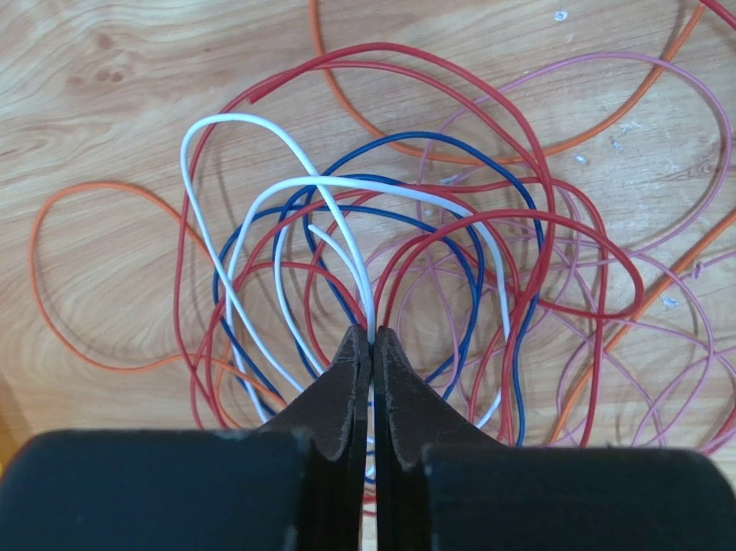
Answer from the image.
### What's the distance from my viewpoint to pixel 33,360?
22.3 cm

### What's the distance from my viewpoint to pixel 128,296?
20.1 cm

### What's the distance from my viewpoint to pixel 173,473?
3.1 cm

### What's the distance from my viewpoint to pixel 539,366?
17.4 cm

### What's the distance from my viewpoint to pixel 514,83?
14.7 cm

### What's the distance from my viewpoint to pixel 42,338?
21.8 cm

